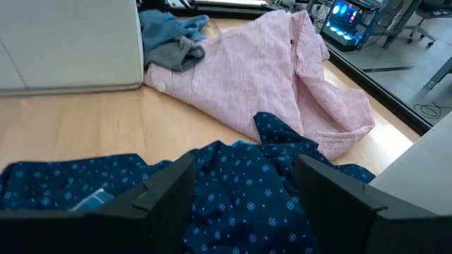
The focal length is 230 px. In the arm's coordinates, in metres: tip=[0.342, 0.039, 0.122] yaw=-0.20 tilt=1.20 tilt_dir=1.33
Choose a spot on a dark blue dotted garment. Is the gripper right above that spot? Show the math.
Dark blue dotted garment: pixel (248, 219)
Spot straight below the gripper: (226, 227)
Error right in the picture ≈ 0.014 m
Error up in the picture ≈ 0.003 m
Picture right, in the arm's axes = (cos(yaw), sin(yaw)) = (cos(-0.20), sin(-0.20)) = (0.980, -0.199)
Picture up, in the arm's axes = (-sin(yaw), cos(yaw)) = (0.199, 0.980)
Move = error right × picture right + error up × picture up = 0.014 × (0.980, -0.199) + 0.003 × (0.199, 0.980) = (0.014, 0.000) m
Target = tip + move = (0.342, 0.039) + (0.014, 0.000) = (0.356, 0.039) m
Distance to move = √(0.014² + 0.000²) = 0.014 m
Lined up (within 0.02 m)? 0.014 < 0.02, so yes
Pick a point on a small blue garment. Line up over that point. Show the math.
Small blue garment: pixel (164, 29)
Spot straight below the gripper: (226, 227)
Error right in the picture ≈ -0.105 m
Error up in the picture ≈ 0.337 m
Picture right, in the arm's axes = (cos(yaw), sin(yaw)) = (cos(-0.20), sin(-0.20)) = (0.980, -0.199)
Picture up, in the arm's axes = (-sin(yaw), cos(yaw)) = (0.199, 0.980)
Move = error right × picture right + error up × picture up = -0.105 × (0.980, -0.199) + 0.337 × (0.199, 0.980) = (-0.036, 0.351) m
Target = tip + move = (0.342, 0.039) + (-0.036, 0.351) = (0.306, 0.390) m
Distance to move = √((-0.036)² + 0.351²) = 0.353 m
Already lined up (within 0.02 m)? 0.353 ≥ 0.02, so no
